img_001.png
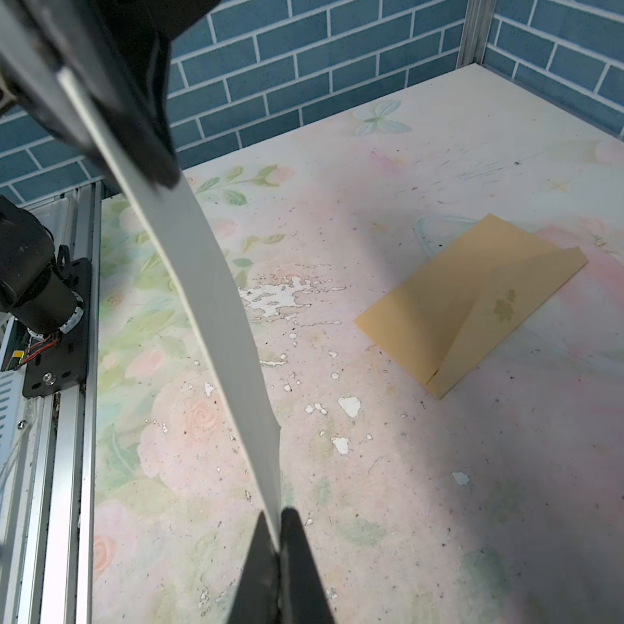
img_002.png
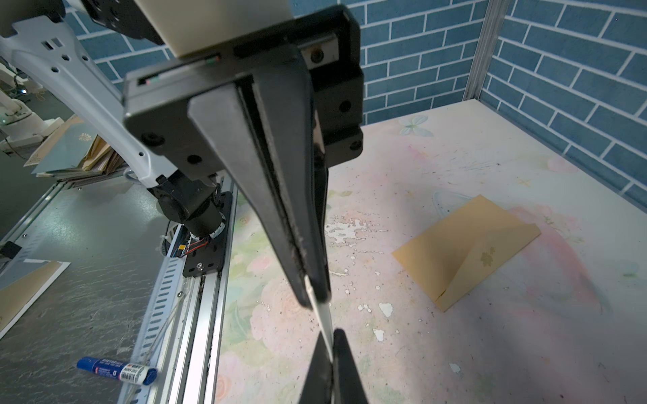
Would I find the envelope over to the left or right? right
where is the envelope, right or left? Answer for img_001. right
